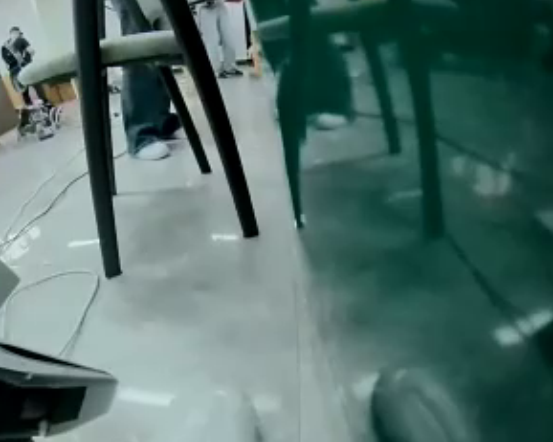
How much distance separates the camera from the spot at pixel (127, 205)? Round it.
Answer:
83 cm
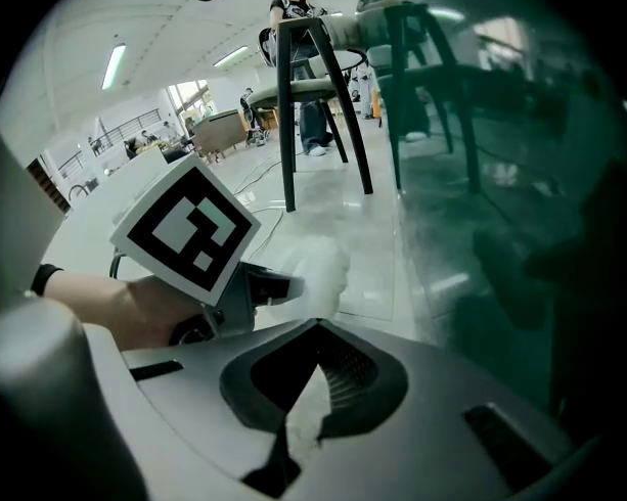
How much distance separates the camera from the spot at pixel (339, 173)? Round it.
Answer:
77 cm
